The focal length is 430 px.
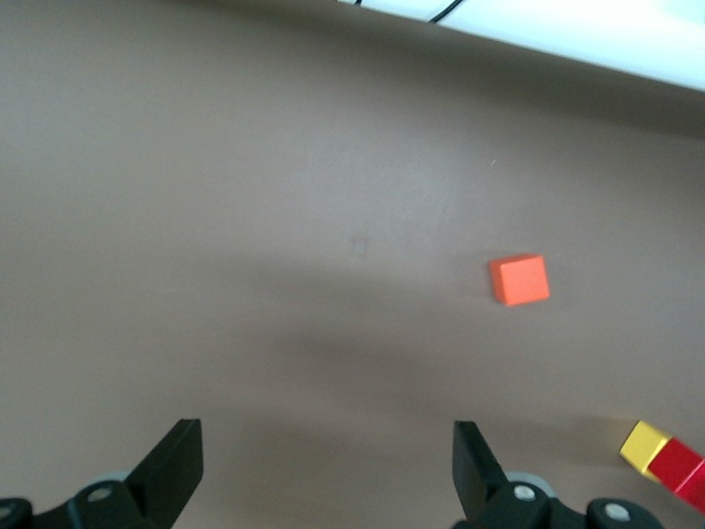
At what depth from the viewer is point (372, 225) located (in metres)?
0.532

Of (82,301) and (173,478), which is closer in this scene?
(173,478)

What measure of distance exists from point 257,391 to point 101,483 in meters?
0.471

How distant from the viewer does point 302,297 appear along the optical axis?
0.545 metres

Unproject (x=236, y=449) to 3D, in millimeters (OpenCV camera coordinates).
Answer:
(-161, 241, 571)

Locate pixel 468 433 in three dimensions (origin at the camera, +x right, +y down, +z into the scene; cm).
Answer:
(3.6, 5.3, 13.6)

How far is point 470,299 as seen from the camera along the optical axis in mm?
537

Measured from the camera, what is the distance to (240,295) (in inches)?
21.60

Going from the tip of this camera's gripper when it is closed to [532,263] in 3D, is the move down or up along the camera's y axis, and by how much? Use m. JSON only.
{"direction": "up", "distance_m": 0.068}

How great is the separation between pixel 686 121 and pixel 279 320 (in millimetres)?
550

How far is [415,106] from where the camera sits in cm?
51.6

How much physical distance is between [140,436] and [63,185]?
1.137 ft

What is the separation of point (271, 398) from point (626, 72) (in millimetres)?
595

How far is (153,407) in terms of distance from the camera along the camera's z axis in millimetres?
570

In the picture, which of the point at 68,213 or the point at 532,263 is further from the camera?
the point at 68,213

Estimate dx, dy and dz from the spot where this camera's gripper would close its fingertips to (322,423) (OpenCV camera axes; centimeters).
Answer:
(-3.4, 14.1, 39.7)

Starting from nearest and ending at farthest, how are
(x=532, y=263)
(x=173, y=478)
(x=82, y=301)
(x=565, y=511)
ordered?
(x=565, y=511), (x=173, y=478), (x=532, y=263), (x=82, y=301)

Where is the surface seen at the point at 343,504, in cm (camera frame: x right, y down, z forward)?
(-1.7, 31.7, 57.2)

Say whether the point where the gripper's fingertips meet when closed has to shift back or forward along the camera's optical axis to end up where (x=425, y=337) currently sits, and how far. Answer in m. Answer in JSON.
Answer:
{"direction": "forward", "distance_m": 0.380}

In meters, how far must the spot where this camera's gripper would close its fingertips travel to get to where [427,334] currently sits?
0.393

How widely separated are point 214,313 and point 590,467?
0.531m

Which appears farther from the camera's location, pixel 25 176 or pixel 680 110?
pixel 25 176

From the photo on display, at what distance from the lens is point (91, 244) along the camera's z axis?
1.803 ft

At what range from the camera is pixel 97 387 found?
0.570 m

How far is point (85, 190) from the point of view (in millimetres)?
543

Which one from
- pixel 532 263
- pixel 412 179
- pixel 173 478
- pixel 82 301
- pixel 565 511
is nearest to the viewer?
pixel 565 511

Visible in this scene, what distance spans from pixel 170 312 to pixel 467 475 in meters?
0.506
